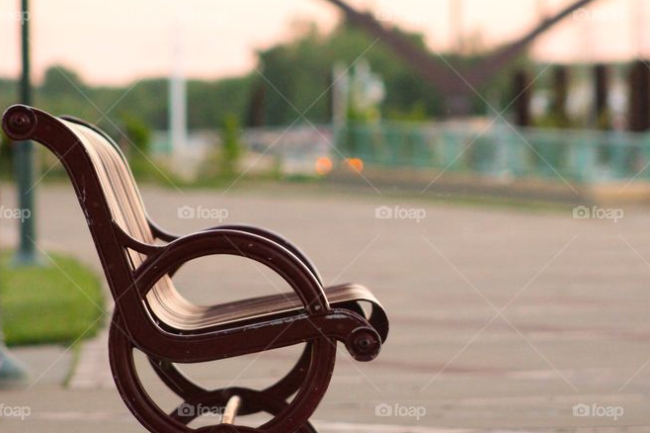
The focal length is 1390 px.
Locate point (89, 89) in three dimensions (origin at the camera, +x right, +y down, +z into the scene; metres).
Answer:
(-7.35, -3.96, 43.89)

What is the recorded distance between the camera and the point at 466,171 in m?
32.9

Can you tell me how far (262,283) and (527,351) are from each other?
464 centimetres

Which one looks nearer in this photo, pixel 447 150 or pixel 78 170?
pixel 78 170

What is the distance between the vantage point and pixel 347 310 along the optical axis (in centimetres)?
412

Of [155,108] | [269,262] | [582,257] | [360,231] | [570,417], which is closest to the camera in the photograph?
[269,262]

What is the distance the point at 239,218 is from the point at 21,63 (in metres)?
8.92

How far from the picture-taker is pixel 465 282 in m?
13.2

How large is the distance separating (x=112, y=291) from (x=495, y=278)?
9.58m

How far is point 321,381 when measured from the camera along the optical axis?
4.06m

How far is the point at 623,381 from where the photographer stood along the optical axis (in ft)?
23.9

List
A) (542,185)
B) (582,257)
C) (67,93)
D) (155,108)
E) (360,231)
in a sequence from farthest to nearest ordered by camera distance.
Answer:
(155,108)
(67,93)
(542,185)
(360,231)
(582,257)

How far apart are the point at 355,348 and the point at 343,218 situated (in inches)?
765

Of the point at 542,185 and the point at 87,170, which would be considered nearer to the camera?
the point at 87,170

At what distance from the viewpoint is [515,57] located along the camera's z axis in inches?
1038

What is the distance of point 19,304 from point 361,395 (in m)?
4.48

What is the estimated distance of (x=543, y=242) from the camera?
60.2 feet

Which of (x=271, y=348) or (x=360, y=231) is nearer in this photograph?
(x=271, y=348)

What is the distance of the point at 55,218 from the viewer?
2359 cm

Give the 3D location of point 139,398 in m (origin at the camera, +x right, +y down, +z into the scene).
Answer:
(-0.54, 0.53, 4.11)

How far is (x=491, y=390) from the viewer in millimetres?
7070

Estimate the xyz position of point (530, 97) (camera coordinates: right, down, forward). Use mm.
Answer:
(6029, -3487, 40650)

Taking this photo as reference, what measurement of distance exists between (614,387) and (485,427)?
51.2 inches
